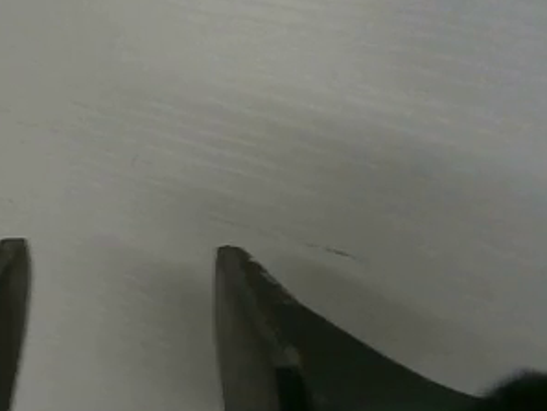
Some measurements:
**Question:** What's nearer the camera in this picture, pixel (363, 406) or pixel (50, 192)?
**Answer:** pixel (363, 406)

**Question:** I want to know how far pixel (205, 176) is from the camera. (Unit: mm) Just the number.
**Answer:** 201

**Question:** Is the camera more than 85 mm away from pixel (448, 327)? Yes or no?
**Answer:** yes

